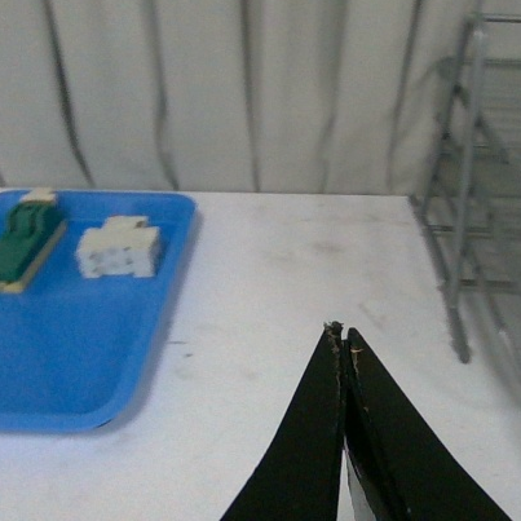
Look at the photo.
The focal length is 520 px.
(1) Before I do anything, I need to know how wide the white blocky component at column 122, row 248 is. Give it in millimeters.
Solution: 84 mm
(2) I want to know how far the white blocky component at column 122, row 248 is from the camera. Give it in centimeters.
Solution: 53.9 cm
